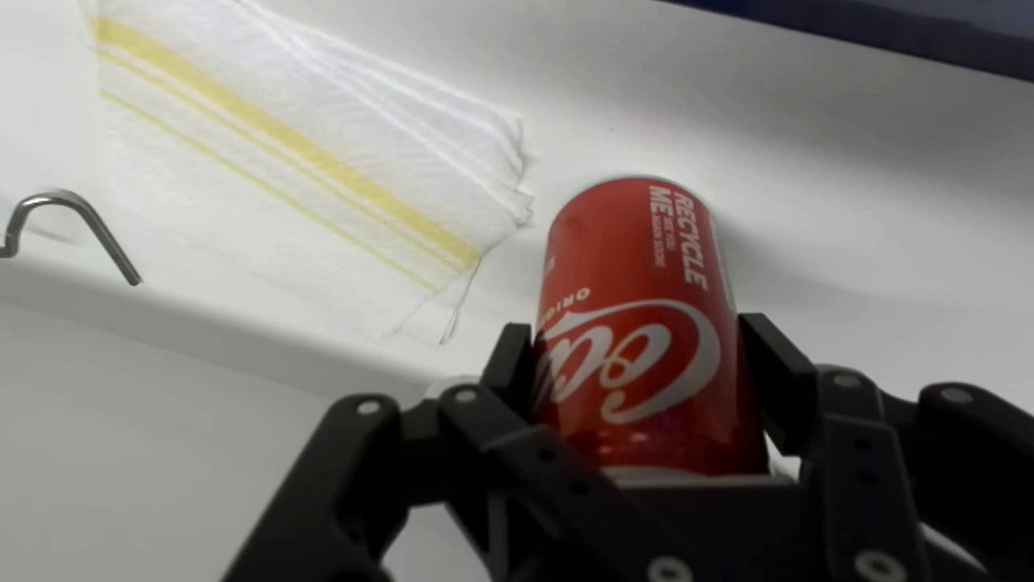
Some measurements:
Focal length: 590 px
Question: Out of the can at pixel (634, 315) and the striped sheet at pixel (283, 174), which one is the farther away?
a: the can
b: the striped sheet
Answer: b

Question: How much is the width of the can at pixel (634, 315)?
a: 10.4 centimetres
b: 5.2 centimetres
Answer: b

